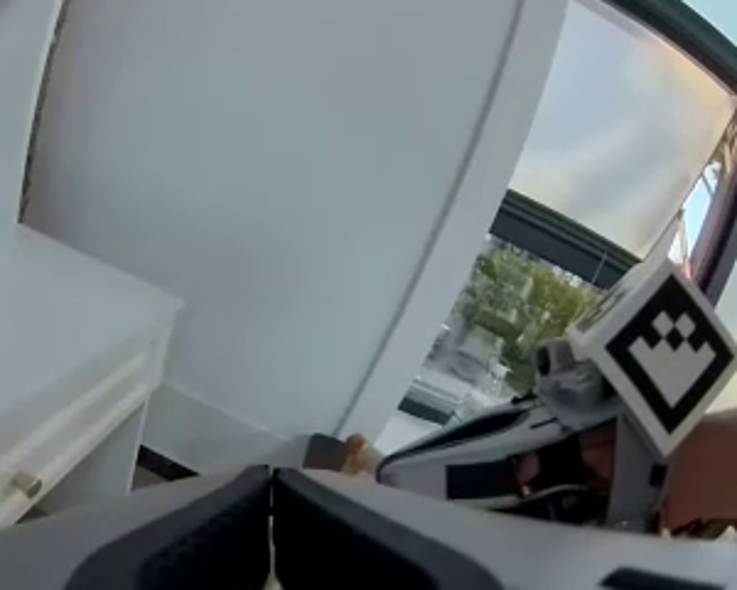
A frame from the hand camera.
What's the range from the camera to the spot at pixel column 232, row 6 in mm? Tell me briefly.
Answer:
Close to 664 millimetres.
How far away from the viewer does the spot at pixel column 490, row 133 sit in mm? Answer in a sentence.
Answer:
I'd say 771 millimetres.
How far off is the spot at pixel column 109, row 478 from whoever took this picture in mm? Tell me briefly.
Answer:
Depth: 591 millimetres.
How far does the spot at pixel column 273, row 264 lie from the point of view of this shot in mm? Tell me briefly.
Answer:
About 833 millimetres from the camera.
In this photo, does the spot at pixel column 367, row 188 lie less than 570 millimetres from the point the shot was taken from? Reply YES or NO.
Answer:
NO
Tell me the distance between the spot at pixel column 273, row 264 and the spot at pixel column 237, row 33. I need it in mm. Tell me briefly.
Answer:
About 542 millimetres, straight-line.
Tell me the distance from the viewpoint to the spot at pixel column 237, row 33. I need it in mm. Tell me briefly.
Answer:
Somewhere near 683 millimetres.
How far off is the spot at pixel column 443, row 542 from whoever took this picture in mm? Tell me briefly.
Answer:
Roughly 71 millimetres from the viewpoint.
